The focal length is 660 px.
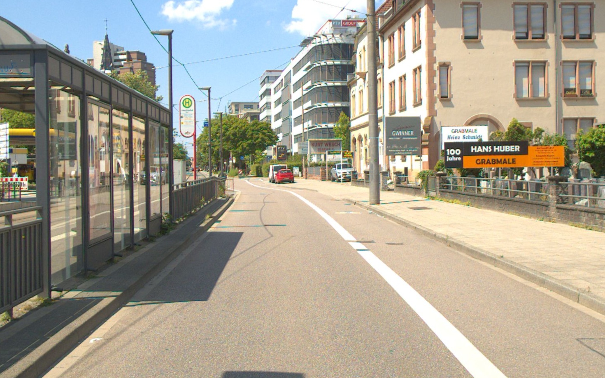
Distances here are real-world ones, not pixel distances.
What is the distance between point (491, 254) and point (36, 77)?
7.63 meters

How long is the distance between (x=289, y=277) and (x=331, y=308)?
210 centimetres

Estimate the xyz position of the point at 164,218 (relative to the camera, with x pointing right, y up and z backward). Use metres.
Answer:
(-2.89, -0.58, -13.93)

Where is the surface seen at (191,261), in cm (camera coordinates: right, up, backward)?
(-182, -114, -1095)

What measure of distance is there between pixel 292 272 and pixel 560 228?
24.0 feet

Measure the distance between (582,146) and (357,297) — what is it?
898 inches

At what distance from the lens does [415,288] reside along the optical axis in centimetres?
858

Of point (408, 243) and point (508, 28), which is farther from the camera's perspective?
point (508, 28)

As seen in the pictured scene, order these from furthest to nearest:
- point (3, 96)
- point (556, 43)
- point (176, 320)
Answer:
1. point (556, 43)
2. point (3, 96)
3. point (176, 320)

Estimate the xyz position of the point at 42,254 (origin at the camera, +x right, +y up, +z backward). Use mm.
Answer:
(-2699, -650, -6903)

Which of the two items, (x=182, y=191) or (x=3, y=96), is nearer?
(x=3, y=96)

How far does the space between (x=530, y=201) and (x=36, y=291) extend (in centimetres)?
1358

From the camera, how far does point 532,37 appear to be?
39201mm

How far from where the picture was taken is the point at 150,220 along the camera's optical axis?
495 inches

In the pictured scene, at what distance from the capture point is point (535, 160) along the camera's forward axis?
87.4ft

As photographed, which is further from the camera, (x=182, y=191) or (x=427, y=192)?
(x=427, y=192)

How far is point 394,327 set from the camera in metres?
6.48

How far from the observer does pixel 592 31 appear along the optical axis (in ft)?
132

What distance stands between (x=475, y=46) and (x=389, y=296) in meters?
34.2

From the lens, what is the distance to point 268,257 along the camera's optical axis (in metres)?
11.5

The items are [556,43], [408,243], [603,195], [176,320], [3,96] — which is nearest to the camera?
[176,320]

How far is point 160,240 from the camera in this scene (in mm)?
13085

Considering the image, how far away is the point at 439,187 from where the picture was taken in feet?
86.8
